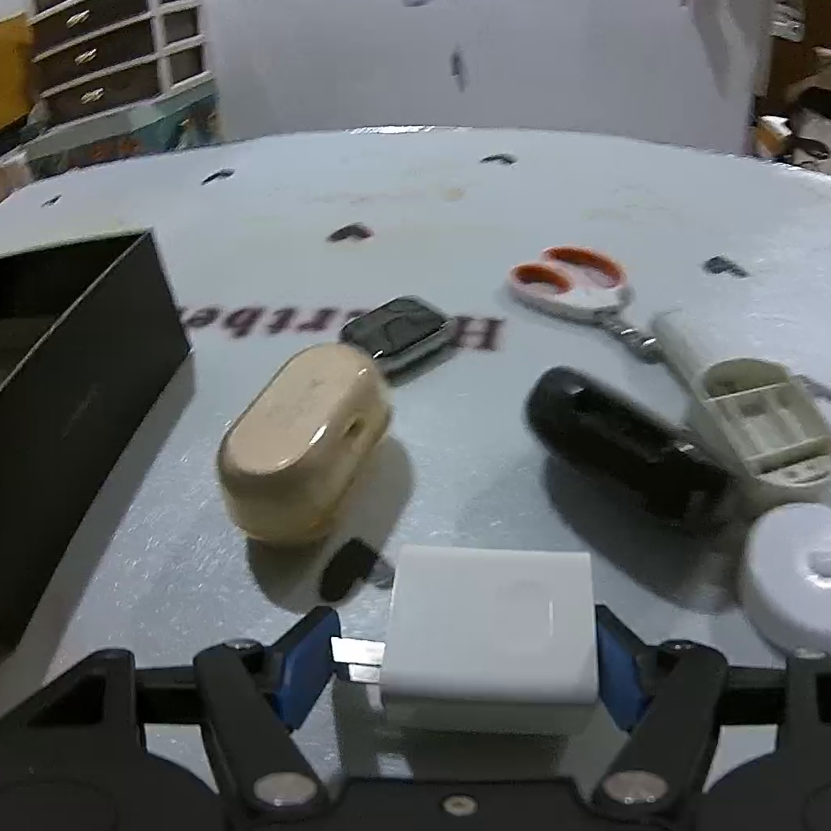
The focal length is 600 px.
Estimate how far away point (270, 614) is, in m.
0.179
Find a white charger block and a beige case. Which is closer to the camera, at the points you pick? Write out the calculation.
White charger block: pixel (493, 623), depth ≈ 12.3 cm
Beige case: pixel (304, 442), depth ≈ 17.5 cm
Compare the depths: 12.3 < 17.5
Closer: white charger block
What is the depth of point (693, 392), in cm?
21.0
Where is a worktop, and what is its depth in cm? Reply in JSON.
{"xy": [613, 178], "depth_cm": 41.9}
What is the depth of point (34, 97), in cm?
100.1
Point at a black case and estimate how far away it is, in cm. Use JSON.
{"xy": [623, 445], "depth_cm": 17.1}
